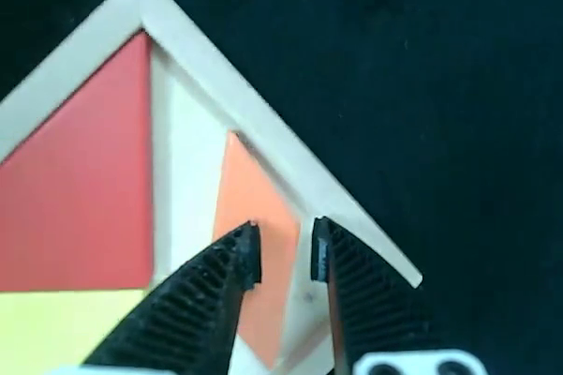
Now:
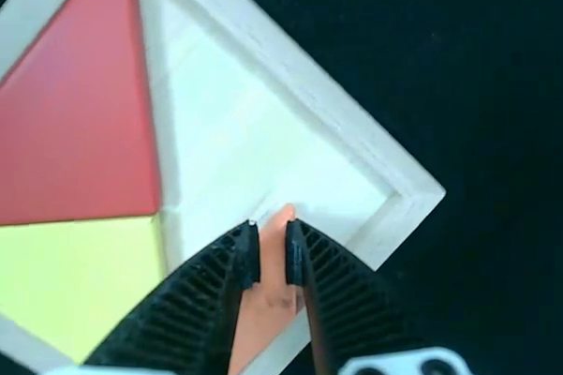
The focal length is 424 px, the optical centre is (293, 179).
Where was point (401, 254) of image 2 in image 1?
hidden
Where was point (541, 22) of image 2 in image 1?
[506, 131]
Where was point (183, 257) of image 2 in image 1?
hidden
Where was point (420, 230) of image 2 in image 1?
hidden
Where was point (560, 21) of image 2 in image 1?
[522, 131]
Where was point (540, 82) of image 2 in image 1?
[502, 182]
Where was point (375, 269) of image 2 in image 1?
hidden
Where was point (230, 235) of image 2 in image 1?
on the gripper
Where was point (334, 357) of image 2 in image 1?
on the gripper
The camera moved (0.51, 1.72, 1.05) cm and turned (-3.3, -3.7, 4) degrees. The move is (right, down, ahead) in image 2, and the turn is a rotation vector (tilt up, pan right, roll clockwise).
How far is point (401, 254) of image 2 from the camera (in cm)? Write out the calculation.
In image 1: hidden, so can't triangulate
Estimated depth ≈ 13.9 cm
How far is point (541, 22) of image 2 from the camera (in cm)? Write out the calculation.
In image 1: (506, 131)
Lens distortion: small
With the camera's turn undone = (506, 131) rotated by (3.3, 3.7, -4) degrees = (539, 87)
Shift in y = 87 − 22 = 65 px
Pixels from centre = 87 − 179 = -92 px
Depth = (focal length × move down − pixels from centre × move ahead) / shift = (424 × 1.72 − (-92) × 1.05) / 65 = (729.28 − (-96.6)) / 65 = 825.88 / 65 = 12.7 cm
